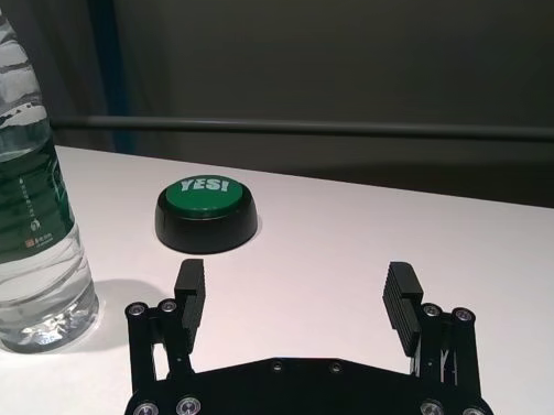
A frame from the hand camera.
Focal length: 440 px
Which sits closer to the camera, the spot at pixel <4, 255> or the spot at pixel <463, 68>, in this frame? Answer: spot at pixel <4, 255>
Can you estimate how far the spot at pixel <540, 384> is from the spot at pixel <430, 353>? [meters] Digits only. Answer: 0.154
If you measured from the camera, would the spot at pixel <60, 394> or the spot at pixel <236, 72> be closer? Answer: spot at pixel <60, 394>
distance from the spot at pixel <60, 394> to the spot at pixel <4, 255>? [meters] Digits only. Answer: 0.080
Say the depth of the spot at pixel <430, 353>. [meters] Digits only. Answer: 0.127
